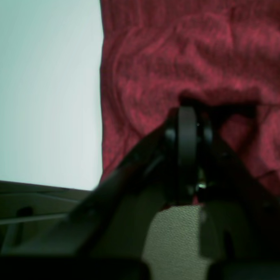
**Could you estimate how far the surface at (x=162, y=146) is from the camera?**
3.7 inches.

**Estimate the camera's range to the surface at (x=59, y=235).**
2.3 inches.

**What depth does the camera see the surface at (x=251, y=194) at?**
2.4 inches.

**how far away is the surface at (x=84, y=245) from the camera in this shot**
2.1 inches.

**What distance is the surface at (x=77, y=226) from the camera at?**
2.3 inches.

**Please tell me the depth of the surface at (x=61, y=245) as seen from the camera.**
2.1 inches.

